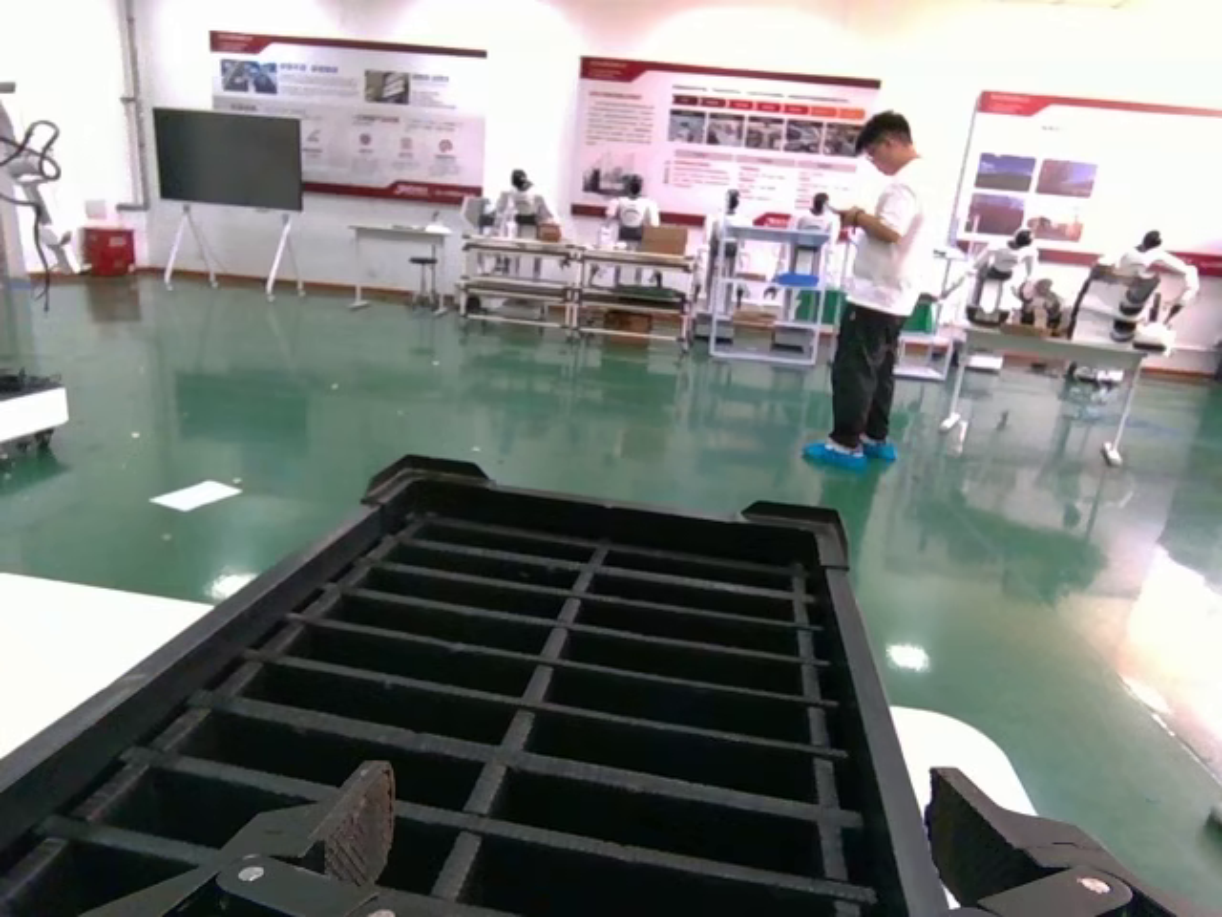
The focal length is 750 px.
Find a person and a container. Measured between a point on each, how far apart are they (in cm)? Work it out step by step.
Person: pixel (873, 289), depth ≈ 321.5 cm
Container: pixel (575, 631), depth ≈ 42.9 cm
Difference across the image ≈ 141.6 cm
Depth difference = 321.5 − 42.9 = 278.6 cm
Distance = √(difference across the image² + depth difference²) = √(141.6² + 278.6²) = 312.5 cm
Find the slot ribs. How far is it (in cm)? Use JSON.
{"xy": [659, 864], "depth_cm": 27.2}
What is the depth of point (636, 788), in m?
0.311
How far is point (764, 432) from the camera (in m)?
4.155
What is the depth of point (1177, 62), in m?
5.380
